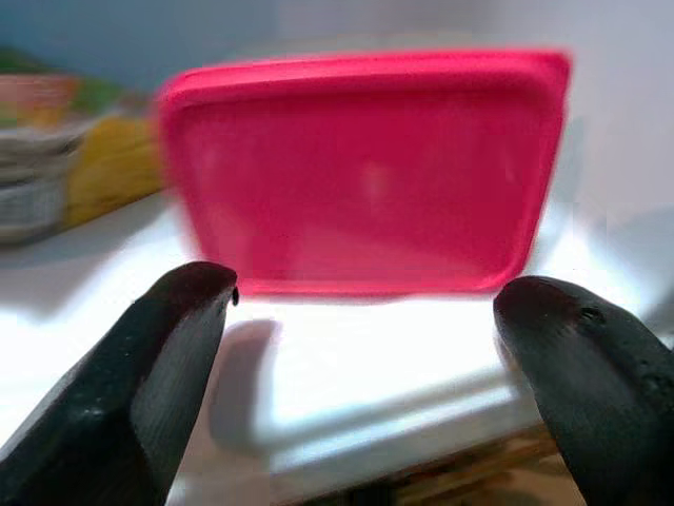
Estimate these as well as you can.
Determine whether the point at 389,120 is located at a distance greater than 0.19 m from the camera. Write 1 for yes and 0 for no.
0
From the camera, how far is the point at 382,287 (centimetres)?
Looks like 12.4 cm.
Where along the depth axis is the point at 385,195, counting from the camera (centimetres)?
Around 10.5 cm.
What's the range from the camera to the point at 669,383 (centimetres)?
That's 5.9 cm.
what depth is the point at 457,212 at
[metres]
Its depth is about 0.107 m.
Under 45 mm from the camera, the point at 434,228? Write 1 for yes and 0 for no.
0
